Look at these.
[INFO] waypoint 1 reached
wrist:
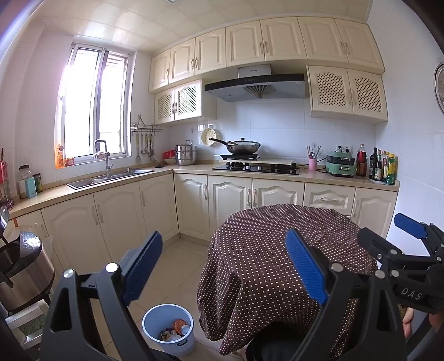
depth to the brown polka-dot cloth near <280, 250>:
45 cm
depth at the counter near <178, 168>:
167 cm
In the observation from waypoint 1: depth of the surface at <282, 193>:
122 cm
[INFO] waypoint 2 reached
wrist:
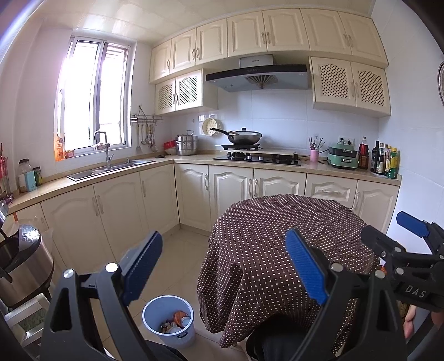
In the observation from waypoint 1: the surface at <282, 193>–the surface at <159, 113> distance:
176 cm
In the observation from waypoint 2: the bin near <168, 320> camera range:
69 cm
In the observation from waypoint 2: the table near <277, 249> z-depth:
41 cm
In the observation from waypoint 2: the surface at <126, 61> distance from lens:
146 cm
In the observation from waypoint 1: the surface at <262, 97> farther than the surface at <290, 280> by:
122 cm
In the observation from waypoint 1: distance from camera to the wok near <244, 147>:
153 cm
